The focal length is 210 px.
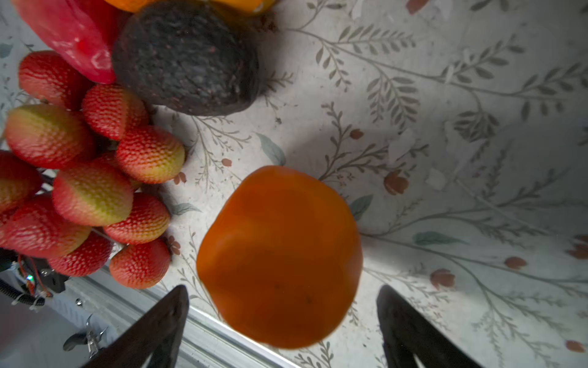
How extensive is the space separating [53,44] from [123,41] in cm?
6.2

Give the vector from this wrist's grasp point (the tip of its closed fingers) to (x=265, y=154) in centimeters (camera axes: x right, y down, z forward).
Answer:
(-1.1, -6.6, 4.0)

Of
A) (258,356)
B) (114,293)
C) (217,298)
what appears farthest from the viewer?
(114,293)

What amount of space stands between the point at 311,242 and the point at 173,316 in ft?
0.201

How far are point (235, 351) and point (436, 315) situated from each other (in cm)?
16.2

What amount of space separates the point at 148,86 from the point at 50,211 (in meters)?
0.101

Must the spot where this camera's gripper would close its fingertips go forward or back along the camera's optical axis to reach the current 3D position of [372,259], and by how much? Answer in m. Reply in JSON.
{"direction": "forward", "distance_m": 0.031}

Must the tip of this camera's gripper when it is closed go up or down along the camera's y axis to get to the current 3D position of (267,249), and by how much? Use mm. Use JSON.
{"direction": "up", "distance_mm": 27}

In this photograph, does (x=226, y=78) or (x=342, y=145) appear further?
(x=342, y=145)

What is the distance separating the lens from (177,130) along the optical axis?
6.04 inches

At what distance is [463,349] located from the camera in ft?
0.388

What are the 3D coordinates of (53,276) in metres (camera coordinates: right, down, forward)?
(-0.284, 0.112, 0.254)

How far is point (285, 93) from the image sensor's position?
0.122 metres

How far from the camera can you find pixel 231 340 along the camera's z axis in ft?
0.600

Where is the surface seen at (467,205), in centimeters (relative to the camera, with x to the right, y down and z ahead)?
(9.2, 1.2, 10.3)

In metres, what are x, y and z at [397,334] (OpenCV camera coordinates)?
(0.044, 0.056, 0.079)

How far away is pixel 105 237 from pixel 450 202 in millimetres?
235

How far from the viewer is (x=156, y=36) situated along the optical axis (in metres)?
0.085

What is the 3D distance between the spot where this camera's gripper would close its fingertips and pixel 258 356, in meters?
0.124

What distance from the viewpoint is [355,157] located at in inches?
4.58

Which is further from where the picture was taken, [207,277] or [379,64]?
[379,64]

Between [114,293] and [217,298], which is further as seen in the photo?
[114,293]

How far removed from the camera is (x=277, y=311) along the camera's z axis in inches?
3.07

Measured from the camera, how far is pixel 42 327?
30.8cm

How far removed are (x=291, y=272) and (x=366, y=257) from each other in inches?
2.79

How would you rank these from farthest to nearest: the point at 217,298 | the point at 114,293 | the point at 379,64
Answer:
the point at 114,293 → the point at 379,64 → the point at 217,298

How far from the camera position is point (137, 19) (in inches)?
3.46
